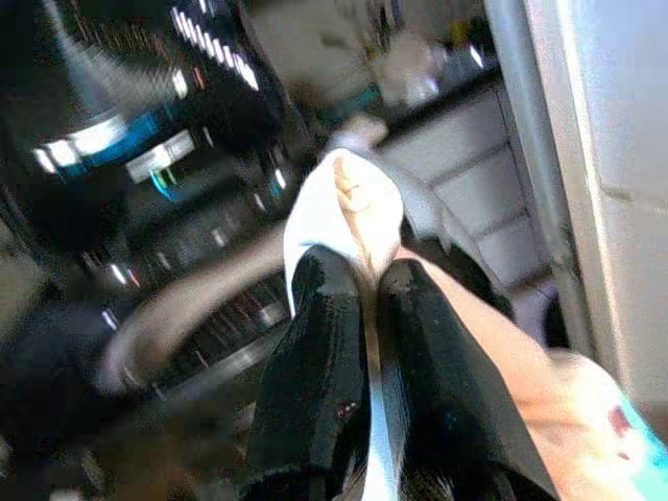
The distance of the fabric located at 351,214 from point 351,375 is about 1.7 in.
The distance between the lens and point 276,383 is 2.4 in.
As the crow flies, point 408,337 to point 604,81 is 9.5 in.
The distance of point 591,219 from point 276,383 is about 12.1 in.
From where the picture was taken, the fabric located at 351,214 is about 3.8 in away.
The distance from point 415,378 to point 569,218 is 11.9 in.
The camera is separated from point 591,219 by 11.7 in.
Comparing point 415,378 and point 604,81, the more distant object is point 604,81.
